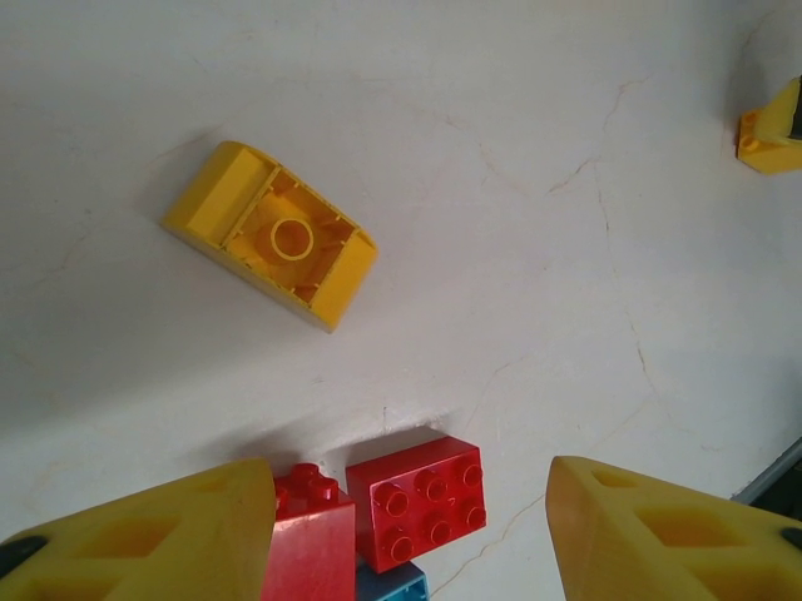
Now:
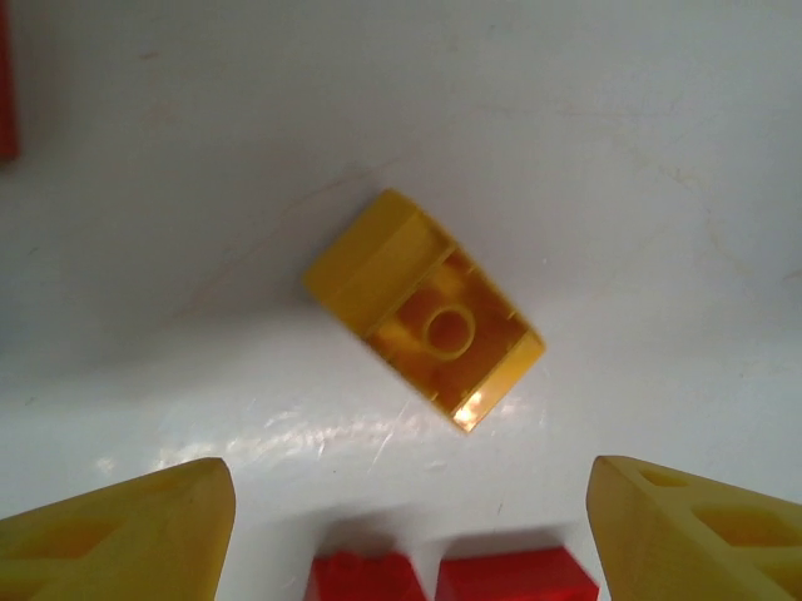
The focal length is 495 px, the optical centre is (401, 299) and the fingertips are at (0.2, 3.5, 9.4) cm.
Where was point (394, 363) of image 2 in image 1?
[252, 267]
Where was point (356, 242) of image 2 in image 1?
[202, 181]
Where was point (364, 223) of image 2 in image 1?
[206, 168]
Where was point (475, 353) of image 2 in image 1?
[318, 253]
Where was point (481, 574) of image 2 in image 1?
[384, 466]
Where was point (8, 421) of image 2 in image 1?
out of view
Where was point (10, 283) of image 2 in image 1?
out of view
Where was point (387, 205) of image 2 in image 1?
[223, 150]
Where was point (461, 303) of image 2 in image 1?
[297, 214]
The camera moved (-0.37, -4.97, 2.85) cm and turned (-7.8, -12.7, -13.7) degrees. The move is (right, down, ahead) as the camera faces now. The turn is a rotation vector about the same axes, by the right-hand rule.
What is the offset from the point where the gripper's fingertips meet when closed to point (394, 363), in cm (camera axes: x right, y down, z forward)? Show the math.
Match in image 1: (252, 267)
Lens distortion: small
Without the rotation = (252, 267) rotated by (7.8, 12.7, 13.7) degrees = (383, 180)
Disparity in y = 180 − 363 = -183 px
Pixels from centre = 180 − 299 = -119 px
Depth = (focal length × move down − pixels from centre × move ahead) ÷ disparity = (495 × (-4.97) − (-119) × 2.85) ÷ (-183) = (-2460.15 − (-339.15)) ÷ (-183) = -2121 ÷ (-183) = 11.6 cm
Right of the camera = (x − centre x) × depth ÷ focal length = (394 − 401) × 11.6 ÷ 495 = -0.2 cm
Down from the camera = (y − centre y) × depth ÷ focal length = (363 − 299) × 11.6 ÷ 495 = 1.5 cm
Offset = (right, down, depth) − fingertips = (-0.2, 1.5, 11.6) − (0.2, 3.5, 9.4) = (-0.4, -2.0, 2.2) cm
Between the fingers? no
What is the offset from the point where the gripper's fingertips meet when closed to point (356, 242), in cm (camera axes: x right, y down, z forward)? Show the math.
Match in image 1: (202, 181)
Lens distortion: small
Without the rotation = (202, 181) rotated by (7.8, 12.7, 13.7) degrees = (354, 85)
Disparity in y = 85 − 242 = -157 px
Pixels from centre = 85 − 299 = -214 px
Depth = (focal length × move down − pixels from centre × move ahead) ÷ disparity = (495 × (-4.97) − (-214) × 2.85) ÷ (-157) = (-2460.15 − (-609.9)) ÷ (-157) = -1850.25 ÷ (-157) = 11.8 cm
Right of the camera = (x − centre x) × depth ÷ focal length = (356 − 401) × 11.8 ÷ 495 = -1.1 cm
Down from the camera = (y − centre y) × depth ÷ focal length = (242 − 299) × 11.8 ÷ 495 = -1.4 cm
Offset = (right, down, depth) − fingertips = (-1.1, -1.4, 11.8) − (0.2, 3.5, 9.4) = (-1.3, -4.9, 2.4) cm
Between the fingers? no
